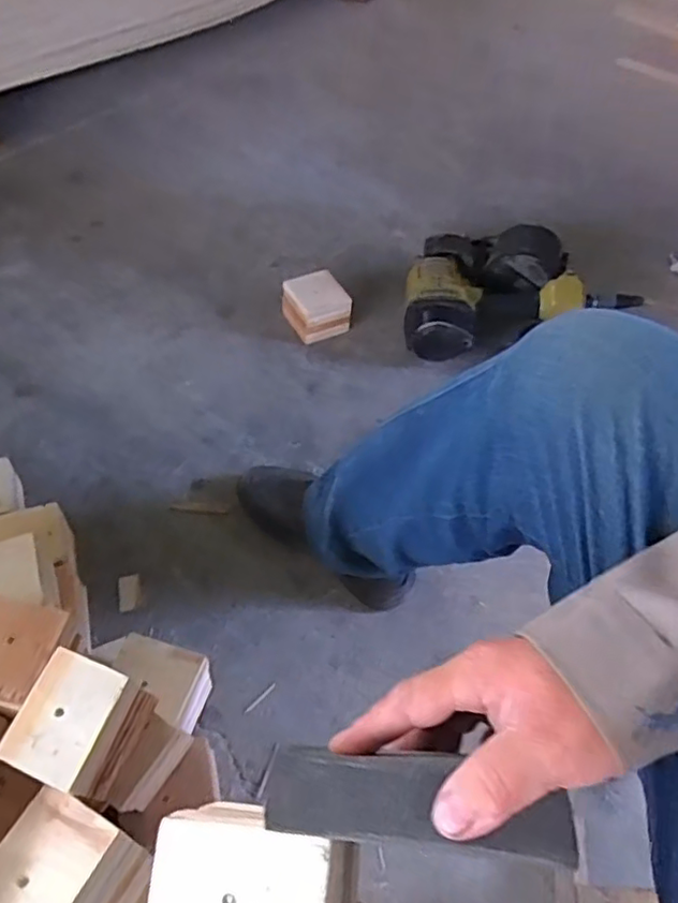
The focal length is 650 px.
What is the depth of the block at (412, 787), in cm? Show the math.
Endpoints: (263, 782), (573, 821)
Real size: about 14.6 cm
Size in pixels = sqrt((573 - 263)^2 + (821 - 782)^2) = 312 px
Distance from the camera = focal length * real size / size in pixels = 650 * 14.6 / 312 = 30.4 cm
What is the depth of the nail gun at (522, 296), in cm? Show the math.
Endpoints: (405, 344), (644, 298)
Real size: about 41.7 cm
Size in pixels = sqrt((644 - 405)^2 + (344 - 298)^2) = 243 px
Distance from the camera = focal length * real size / size in pixels = 650 * 41.7 / 243 = 111.5 cm
